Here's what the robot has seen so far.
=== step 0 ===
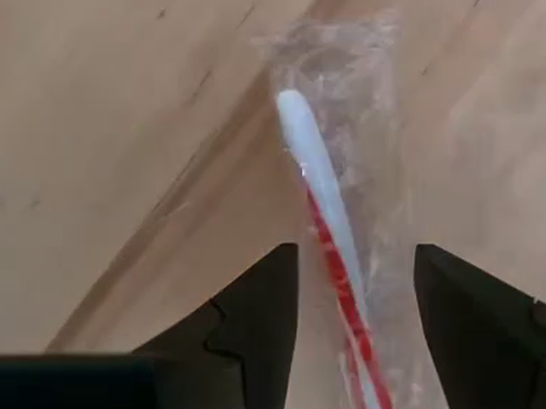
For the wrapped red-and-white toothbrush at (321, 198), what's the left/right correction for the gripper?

Left by 0.9 centimeters.

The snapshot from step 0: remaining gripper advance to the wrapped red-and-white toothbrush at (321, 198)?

1.0 centimeters.

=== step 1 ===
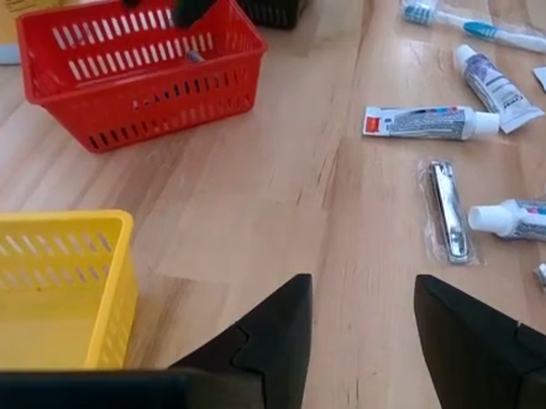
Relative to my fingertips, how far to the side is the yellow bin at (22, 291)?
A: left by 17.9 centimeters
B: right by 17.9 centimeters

A

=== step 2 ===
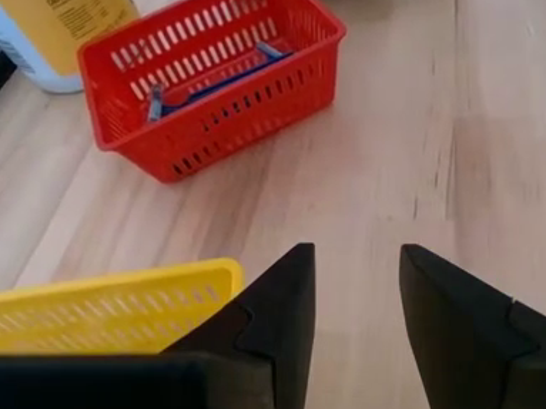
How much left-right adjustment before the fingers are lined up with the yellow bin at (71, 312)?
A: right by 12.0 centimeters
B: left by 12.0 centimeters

B

